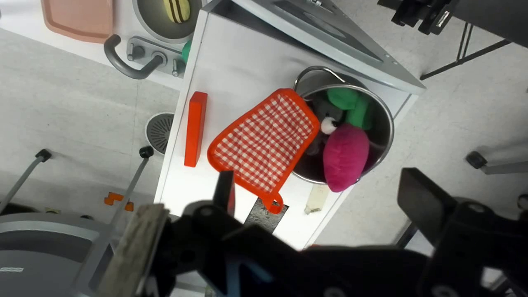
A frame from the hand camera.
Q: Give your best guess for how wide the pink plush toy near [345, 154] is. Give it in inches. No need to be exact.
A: approximately 2 in
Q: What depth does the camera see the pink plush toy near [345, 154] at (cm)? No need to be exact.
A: approximately 31 cm
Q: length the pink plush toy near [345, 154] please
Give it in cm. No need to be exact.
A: approximately 7 cm
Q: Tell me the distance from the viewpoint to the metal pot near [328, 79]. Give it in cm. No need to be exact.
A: approximately 31 cm
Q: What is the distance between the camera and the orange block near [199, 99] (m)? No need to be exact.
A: approximately 0.34 m
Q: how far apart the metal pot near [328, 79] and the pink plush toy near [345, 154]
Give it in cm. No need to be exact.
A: approximately 8 cm
